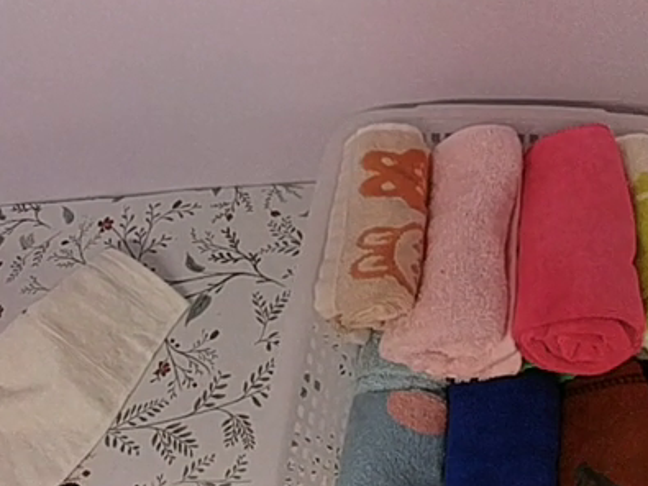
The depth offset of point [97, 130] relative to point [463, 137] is 11.6 cm.
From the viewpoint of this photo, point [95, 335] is 43.7 cm away.
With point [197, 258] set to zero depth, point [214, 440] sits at -9.9 cm.
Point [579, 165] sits 31.7 cm from the camera.
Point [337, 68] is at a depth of 40.3 cm.
